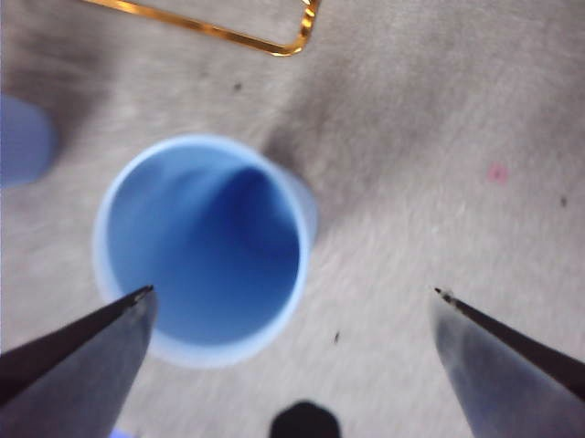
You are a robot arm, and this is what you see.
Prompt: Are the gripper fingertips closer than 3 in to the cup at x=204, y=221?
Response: no

